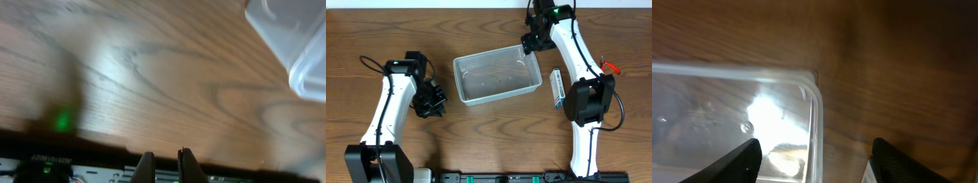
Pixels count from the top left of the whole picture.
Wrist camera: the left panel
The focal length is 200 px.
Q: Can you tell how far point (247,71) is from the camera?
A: 23.5 centimeters
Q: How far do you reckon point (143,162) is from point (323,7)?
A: 23.4 centimeters
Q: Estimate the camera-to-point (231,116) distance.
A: 29.4 centimeters
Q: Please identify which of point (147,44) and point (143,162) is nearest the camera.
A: point (143,162)
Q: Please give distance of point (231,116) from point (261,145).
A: 13.2 centimeters
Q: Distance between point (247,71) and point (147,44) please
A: 12.6 centimeters
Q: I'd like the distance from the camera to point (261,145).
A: 37.0 centimeters
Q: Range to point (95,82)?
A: 21.6 centimeters
